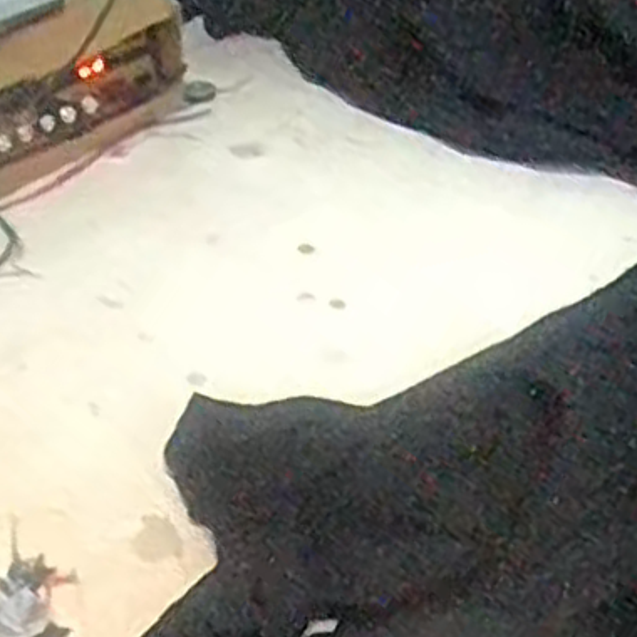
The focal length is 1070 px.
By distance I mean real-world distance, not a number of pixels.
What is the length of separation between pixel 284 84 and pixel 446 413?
0.414 meters

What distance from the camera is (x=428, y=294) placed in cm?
60.8

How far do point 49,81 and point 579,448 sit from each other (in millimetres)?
420

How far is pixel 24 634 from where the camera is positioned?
41.1cm

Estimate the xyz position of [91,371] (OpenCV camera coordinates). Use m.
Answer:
(-0.117, 0.027, 0.543)

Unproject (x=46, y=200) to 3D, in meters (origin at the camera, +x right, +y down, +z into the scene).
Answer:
(-0.169, -0.073, 0.656)

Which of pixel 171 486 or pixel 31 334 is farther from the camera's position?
pixel 31 334

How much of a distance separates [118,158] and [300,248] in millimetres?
151

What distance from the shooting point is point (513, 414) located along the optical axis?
45.2 cm

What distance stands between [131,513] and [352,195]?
0.291m

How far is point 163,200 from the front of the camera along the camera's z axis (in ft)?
2.183

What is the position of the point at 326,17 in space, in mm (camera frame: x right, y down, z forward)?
(5, -229, 835)

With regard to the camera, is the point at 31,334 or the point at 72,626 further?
the point at 31,334

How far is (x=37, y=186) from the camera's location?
668 mm

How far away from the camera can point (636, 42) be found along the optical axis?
2.325 ft

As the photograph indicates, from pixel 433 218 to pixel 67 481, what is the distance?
11.57 inches

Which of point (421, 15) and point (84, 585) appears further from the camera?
point (421, 15)

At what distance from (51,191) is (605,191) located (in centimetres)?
34.0

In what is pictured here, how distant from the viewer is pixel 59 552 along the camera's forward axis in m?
0.444

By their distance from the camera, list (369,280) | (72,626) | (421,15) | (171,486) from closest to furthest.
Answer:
(72,626) → (171,486) → (369,280) → (421,15)

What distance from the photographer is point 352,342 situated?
565 mm

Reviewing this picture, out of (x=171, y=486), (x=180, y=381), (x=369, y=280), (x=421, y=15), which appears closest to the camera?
(x=171, y=486)

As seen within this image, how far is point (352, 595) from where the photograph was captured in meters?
0.393
